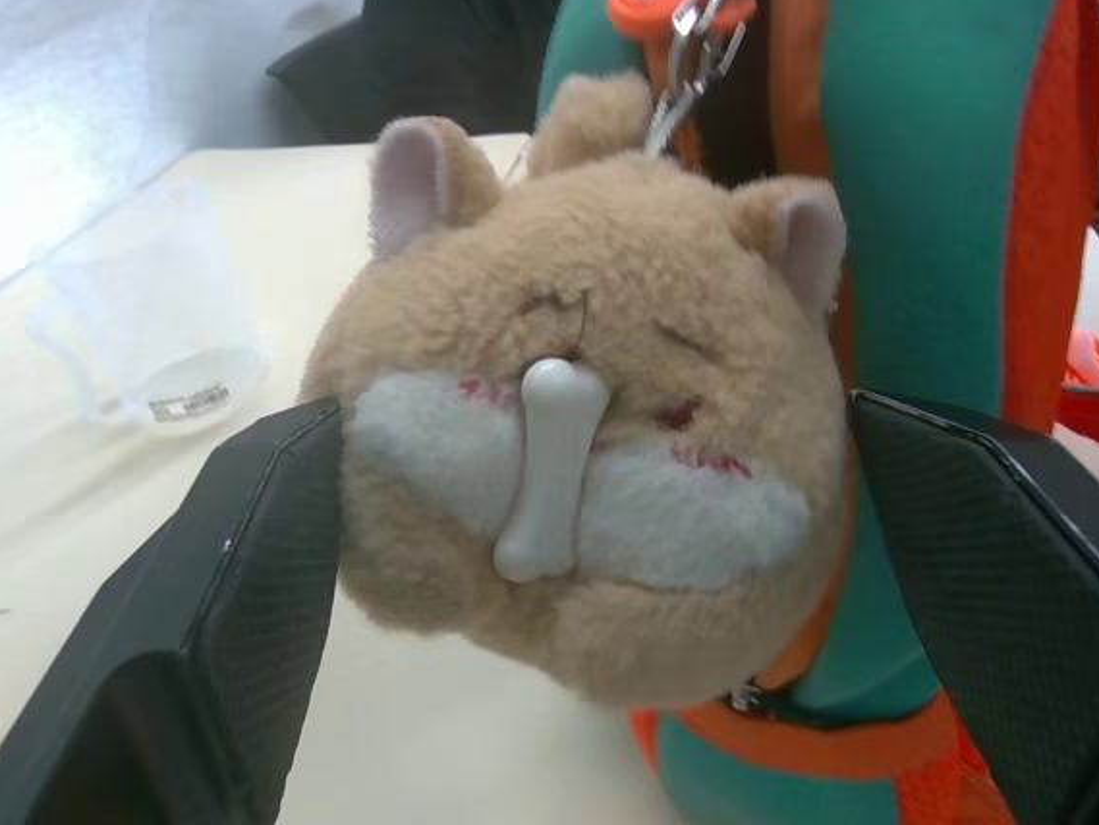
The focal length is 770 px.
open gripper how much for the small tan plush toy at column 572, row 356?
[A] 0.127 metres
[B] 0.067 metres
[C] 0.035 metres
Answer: B
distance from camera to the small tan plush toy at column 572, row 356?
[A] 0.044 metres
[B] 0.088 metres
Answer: B
